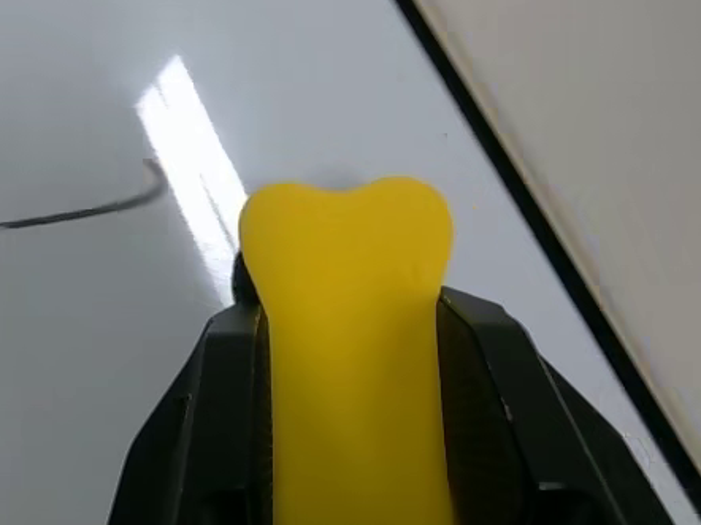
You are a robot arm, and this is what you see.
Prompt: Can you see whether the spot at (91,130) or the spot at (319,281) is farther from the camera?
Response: spot at (91,130)

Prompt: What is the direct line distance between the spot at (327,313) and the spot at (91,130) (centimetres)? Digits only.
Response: 6.7

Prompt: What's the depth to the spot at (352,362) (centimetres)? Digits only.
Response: 8.9

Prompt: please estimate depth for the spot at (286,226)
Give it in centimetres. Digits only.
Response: 9.7

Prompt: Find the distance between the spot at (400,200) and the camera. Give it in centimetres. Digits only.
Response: 10.4

